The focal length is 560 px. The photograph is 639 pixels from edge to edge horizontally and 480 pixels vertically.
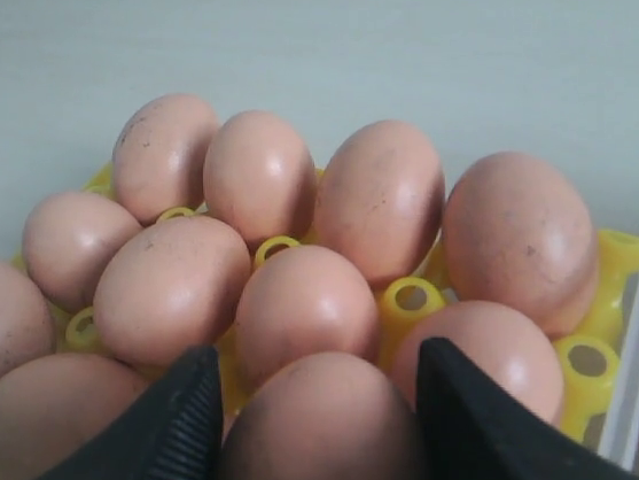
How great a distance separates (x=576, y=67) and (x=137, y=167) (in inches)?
8.74

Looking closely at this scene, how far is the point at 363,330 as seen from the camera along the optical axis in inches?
5.99

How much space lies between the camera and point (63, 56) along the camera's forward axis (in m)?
0.427

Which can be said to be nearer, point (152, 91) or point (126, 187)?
point (126, 187)

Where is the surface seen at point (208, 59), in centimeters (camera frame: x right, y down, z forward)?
(-7.5, -12.2, 37.8)

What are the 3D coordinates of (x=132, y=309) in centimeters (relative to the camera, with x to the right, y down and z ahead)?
(-5.3, 2.0, 16.0)

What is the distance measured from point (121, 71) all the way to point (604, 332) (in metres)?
0.349

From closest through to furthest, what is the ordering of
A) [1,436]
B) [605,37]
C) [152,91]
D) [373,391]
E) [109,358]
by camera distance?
1. [373,391]
2. [1,436]
3. [109,358]
4. [605,37]
5. [152,91]

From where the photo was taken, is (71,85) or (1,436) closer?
(1,436)

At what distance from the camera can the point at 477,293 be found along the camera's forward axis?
16.1cm

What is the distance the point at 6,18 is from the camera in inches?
19.58

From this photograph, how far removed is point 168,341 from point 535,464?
0.113 metres

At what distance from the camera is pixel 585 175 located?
0.245 meters

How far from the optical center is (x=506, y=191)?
0.158 metres

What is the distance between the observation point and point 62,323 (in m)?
0.193

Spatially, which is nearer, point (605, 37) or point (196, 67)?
point (605, 37)

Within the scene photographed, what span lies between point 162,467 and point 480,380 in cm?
5.2

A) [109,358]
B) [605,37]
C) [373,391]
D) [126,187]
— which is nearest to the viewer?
[373,391]

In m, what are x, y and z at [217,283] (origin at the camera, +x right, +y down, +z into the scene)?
(-0.031, 0.013, 0.169)

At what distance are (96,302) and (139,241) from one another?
0.021 metres

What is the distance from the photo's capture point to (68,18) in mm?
468

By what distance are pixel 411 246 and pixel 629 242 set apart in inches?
2.55

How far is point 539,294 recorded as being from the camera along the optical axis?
15.3cm
